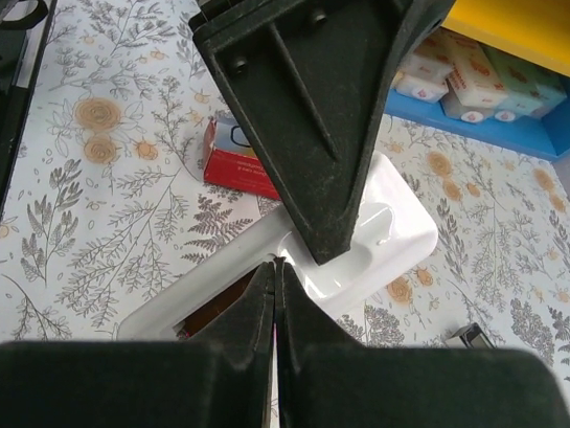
pixel (412, 23) z-depth: 12.9 centimeters
pixel (531, 68) depth value: 62.0 centimeters
pixel (68, 202) camera distance: 32.4 centimeters
